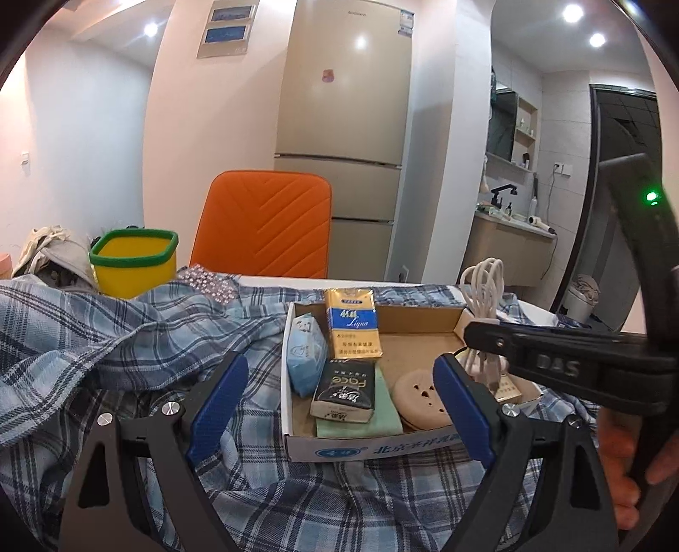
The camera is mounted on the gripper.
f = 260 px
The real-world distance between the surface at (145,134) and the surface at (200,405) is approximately 181.0 centimetres.
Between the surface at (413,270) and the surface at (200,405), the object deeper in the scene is the surface at (413,270).
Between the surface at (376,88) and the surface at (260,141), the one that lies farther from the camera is the surface at (260,141).
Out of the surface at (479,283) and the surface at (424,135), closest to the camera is the surface at (479,283).
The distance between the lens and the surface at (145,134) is 108.4 centimetres.
